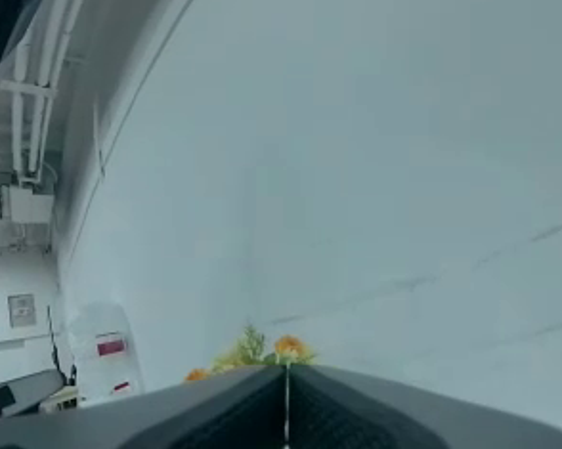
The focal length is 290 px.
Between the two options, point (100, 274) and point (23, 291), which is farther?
point (23, 291)

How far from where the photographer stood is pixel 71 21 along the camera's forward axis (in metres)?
1.107

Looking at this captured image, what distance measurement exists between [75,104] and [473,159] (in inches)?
119.72

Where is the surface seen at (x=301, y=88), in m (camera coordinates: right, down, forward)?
(0.036, -0.250, 0.503)

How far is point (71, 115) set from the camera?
7.645 ft

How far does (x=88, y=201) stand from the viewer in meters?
1.848

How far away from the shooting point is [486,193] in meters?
0.303

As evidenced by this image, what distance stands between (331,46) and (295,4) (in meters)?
0.161

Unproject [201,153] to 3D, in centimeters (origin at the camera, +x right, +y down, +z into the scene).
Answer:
(-21.0, -18.7, 74.0)

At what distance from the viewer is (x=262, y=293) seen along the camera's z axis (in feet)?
1.891

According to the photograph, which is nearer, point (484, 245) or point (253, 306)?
point (484, 245)

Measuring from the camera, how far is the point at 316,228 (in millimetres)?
483

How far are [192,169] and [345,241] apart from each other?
512 millimetres

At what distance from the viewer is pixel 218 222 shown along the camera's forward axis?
0.682 metres

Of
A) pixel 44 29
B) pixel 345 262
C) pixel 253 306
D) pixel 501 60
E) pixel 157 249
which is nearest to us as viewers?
pixel 501 60

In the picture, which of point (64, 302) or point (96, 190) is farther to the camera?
point (64, 302)

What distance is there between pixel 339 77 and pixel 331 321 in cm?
40.7

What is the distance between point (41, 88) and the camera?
138.2cm

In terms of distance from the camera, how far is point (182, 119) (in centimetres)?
82.3

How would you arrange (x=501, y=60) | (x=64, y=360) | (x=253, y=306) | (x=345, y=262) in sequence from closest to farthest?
1. (x=501, y=60)
2. (x=345, y=262)
3. (x=253, y=306)
4. (x=64, y=360)

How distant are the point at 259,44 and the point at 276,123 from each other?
209mm

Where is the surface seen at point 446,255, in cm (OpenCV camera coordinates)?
(21.1, 3.9, 33.8)

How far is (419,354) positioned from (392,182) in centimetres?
24.4
